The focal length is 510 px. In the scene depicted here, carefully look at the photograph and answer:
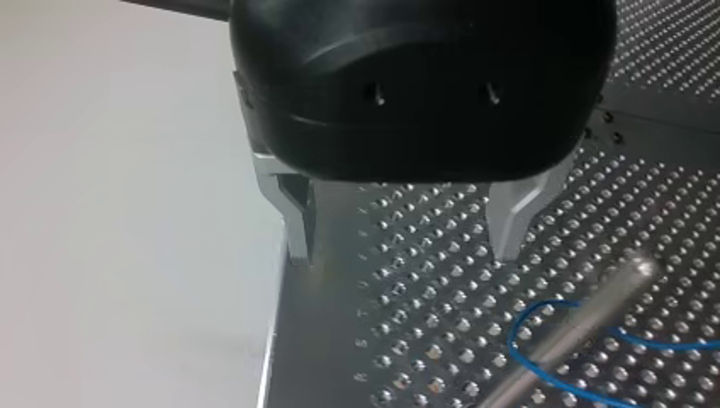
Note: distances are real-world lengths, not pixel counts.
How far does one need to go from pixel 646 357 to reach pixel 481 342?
4.36 inches

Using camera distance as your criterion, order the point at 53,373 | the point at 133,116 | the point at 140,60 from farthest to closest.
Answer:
the point at 140,60 → the point at 133,116 → the point at 53,373

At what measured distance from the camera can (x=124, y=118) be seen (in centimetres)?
41.4

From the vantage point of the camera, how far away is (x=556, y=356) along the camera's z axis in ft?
0.671

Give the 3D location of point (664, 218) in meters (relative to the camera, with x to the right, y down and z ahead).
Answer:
(0.244, -0.001, 0.423)

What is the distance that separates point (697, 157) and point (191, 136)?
461 mm

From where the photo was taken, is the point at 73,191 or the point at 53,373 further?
the point at 73,191

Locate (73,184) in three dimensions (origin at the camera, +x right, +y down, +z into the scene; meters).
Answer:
(-0.201, -0.025, 0.357)

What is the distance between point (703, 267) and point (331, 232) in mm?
288

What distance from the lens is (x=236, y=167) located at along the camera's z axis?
1.327 ft

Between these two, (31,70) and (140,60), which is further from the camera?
(140,60)

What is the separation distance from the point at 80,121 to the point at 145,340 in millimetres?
207

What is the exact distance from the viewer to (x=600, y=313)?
180mm

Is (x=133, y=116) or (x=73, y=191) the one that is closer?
(x=73, y=191)

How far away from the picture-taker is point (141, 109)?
0.425 metres

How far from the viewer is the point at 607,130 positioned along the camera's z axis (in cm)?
48.6

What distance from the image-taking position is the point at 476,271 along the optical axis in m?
0.346

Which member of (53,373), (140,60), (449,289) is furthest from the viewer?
(140,60)

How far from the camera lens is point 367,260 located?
0.333 meters

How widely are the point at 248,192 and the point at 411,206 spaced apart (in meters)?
0.122

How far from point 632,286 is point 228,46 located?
17.75 inches

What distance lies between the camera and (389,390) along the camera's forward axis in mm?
282

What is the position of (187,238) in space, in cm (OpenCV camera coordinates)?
(-11.9, 1.2, 34.5)
